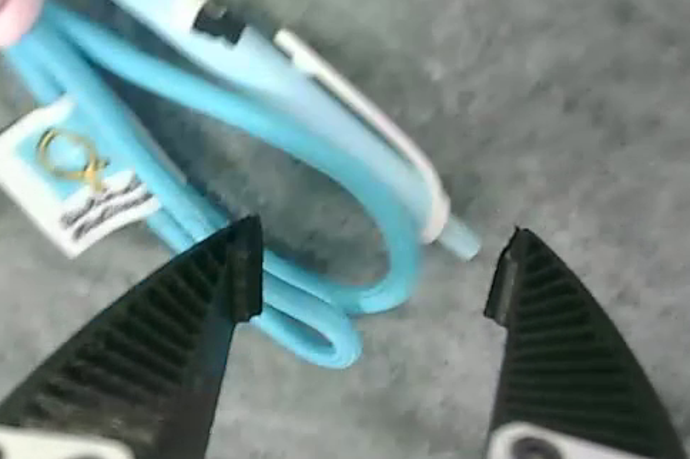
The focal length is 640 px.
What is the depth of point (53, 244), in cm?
13.9
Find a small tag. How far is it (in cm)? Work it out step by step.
Position in the image: (74, 190)
Opposite edges: (15, 121), (112, 232)
Span in the image = sqrt((112 - 15)**2 + (232 - 121)**2) = 147 px
True span ~ 2.8 cm
Depth = focal length * true span / span in the image = 640 * 2.8 / 147 = 12.2 cm
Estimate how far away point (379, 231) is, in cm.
13.8
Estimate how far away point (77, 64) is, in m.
0.116
